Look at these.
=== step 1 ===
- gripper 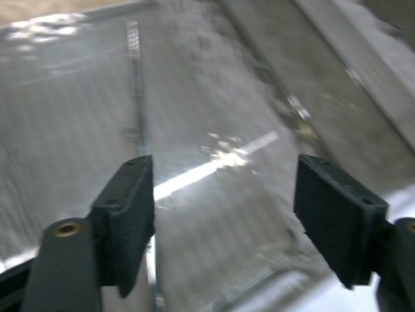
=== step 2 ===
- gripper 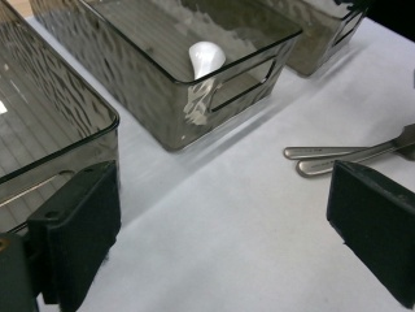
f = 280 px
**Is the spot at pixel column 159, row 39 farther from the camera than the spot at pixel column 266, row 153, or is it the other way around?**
the spot at pixel column 159, row 39

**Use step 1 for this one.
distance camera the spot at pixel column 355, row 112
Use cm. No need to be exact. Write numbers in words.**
twenty-six centimetres

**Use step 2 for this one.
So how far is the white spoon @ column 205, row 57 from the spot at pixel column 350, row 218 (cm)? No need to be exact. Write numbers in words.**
twenty-five centimetres

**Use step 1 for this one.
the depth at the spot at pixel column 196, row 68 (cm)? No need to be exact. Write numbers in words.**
twenty-four centimetres

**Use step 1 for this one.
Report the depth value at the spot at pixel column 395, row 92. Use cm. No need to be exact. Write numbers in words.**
twenty-eight centimetres

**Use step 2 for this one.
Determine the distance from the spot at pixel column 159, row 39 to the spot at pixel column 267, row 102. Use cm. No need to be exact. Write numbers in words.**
fifteen centimetres

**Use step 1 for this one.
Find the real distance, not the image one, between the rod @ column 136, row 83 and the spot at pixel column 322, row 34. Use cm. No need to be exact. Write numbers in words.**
twenty centimetres

